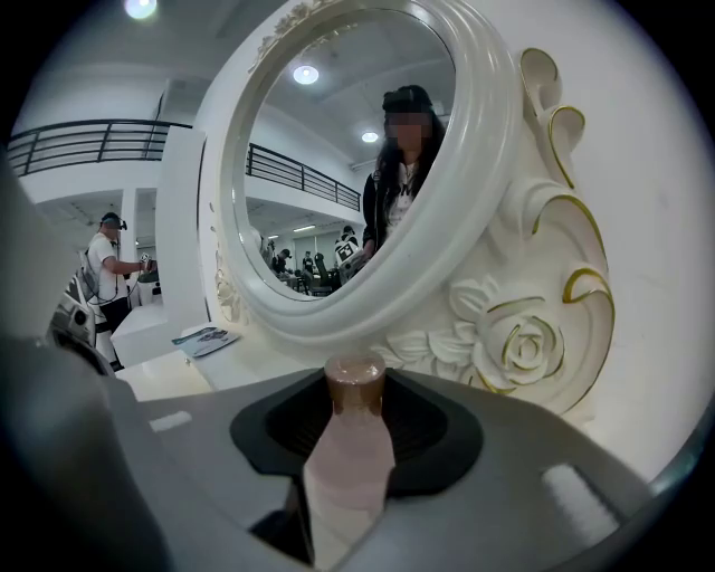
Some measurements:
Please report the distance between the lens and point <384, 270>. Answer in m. 0.120 m.
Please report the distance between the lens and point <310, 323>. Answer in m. 0.171 m.
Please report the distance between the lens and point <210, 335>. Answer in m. 0.296 m.
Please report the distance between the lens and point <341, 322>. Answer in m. 0.147 m.
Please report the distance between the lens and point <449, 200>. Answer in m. 0.089 m.
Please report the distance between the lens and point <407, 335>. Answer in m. 0.130 m.
